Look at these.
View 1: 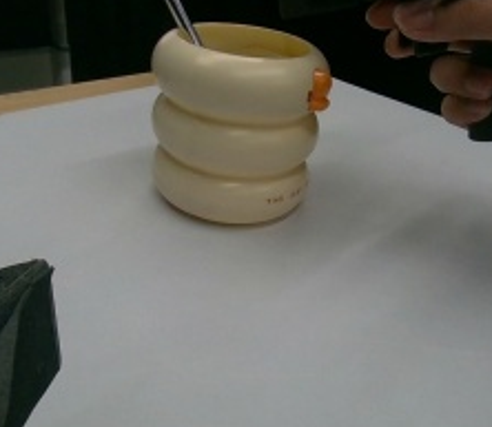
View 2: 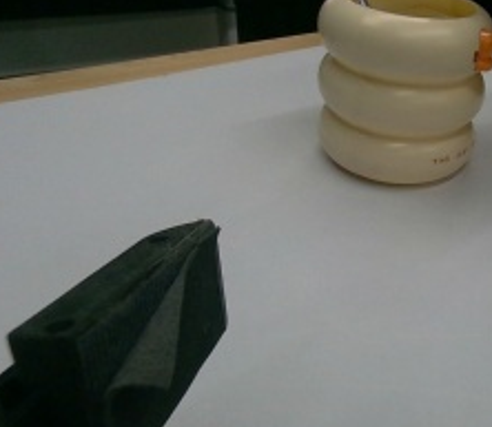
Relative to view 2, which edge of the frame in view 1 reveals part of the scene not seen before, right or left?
Right.
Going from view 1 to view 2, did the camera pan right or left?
Left.
